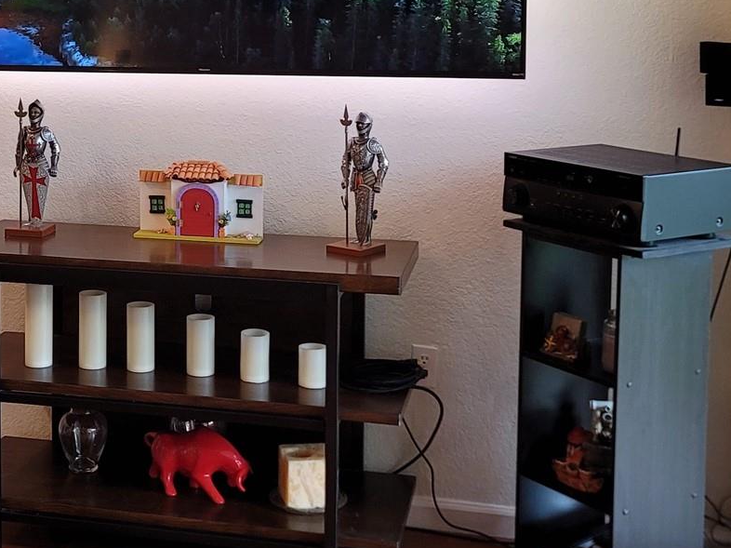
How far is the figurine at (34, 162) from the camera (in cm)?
372.4
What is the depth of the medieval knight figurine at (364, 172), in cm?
346.3
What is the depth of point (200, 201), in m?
3.60
